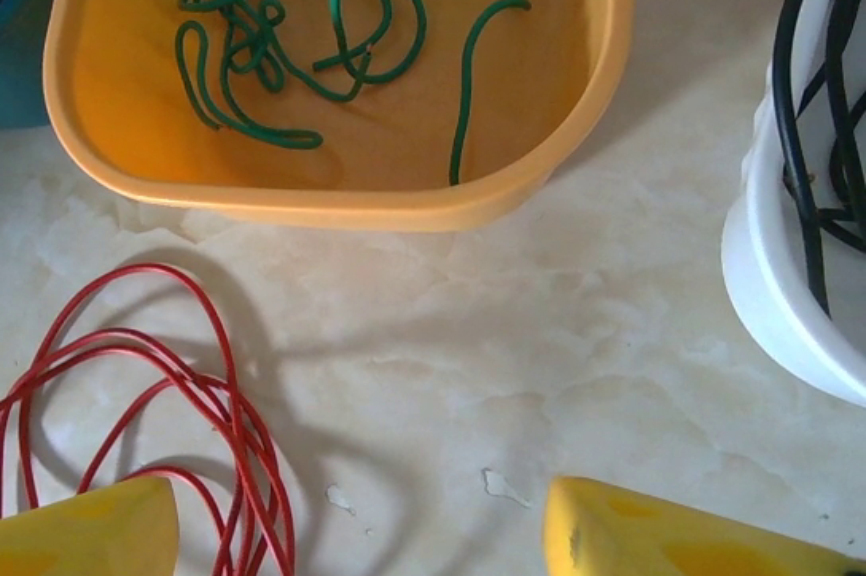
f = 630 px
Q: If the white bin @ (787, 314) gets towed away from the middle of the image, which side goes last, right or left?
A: Left.
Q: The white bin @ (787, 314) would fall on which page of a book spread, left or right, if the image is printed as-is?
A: Right.
